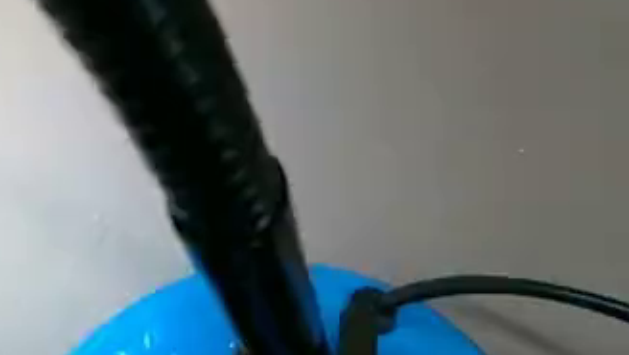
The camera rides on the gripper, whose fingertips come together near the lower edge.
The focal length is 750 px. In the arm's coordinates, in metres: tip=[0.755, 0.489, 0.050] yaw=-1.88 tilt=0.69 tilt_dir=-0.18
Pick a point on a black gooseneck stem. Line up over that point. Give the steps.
Black gooseneck stem: pixel (154, 22)
Spot straight below the gripper: (316, 342)
Error right in the picture: about 0.007 m (as if seen from straight overhead; perspective puts the point's pixel left of the landing spot)
Error up in the picture: about -0.006 m (as if seen from straight overhead; perspective puts the point's pixel above the landing spot)
Picture right, in the arm's axes = (cos(yaw), sin(yaw)) = (cos(-1.88), sin(-1.88)) = (-0.304, -0.953)
Picture up, in the arm's axes = (-sin(yaw), cos(yaw)) = (0.953, -0.304)
Move = error right * picture right + error up * picture up = 0.007 * (-0.304, -0.953) + (-0.006) * (0.953, -0.304) = (-0.008, -0.005) m
New position = tip + move = (0.755, 0.489) + (-0.008, -0.005) = (0.747, 0.484) m
Distance to move = sqrt((-0.008)^2 + (-0.005)^2) = 0.009 m
Already lined up (within 0.02 m)? 0.009 < 0.02, so yes
